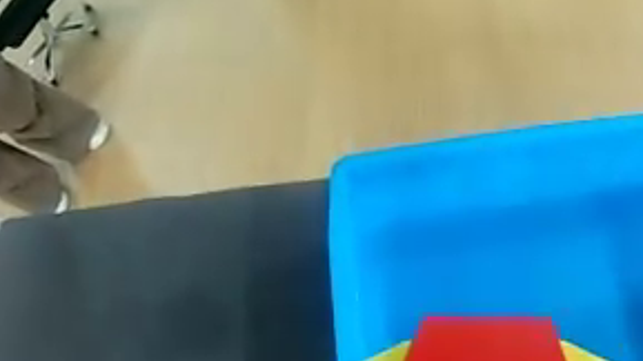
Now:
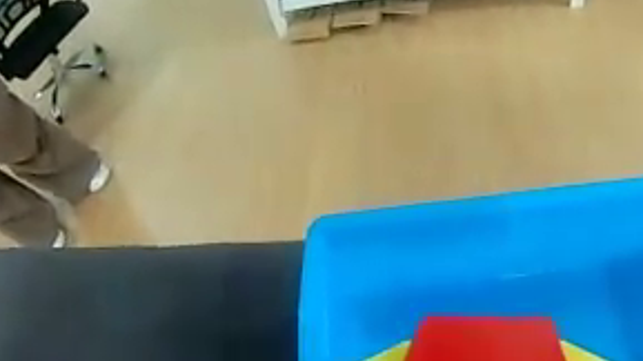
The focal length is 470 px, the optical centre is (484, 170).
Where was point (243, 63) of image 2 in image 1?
[236, 9]
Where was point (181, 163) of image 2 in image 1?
[179, 112]
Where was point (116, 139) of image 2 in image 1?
[113, 94]
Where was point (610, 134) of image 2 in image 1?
[602, 68]
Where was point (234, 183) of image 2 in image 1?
[233, 128]
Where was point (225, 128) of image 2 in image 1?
[221, 74]
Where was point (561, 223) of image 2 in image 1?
[555, 158]
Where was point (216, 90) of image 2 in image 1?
[210, 37]
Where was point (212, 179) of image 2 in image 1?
[211, 125]
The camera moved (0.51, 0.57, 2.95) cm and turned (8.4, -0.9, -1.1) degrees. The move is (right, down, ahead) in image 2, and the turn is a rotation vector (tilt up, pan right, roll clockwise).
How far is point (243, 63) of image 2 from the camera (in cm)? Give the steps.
In image 1: (236, 9)
Lens distortion: too large to triangulate
Estimated depth: about 148.6 cm
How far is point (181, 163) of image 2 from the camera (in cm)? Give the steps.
In image 1: (179, 112)
Lens distortion: too large to triangulate
Estimated depth: about 122.5 cm
